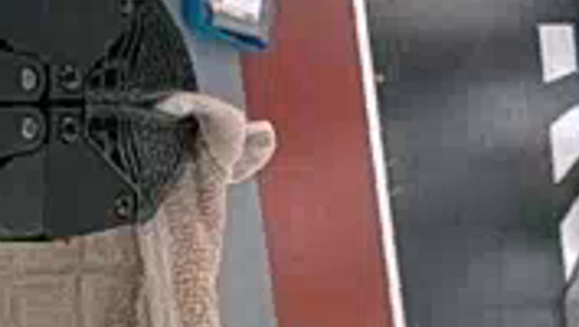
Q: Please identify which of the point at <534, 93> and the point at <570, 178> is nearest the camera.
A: point at <534, 93>
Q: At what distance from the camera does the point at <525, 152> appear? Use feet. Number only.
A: 17.5
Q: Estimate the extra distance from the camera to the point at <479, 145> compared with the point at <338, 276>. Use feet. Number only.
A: 5.2
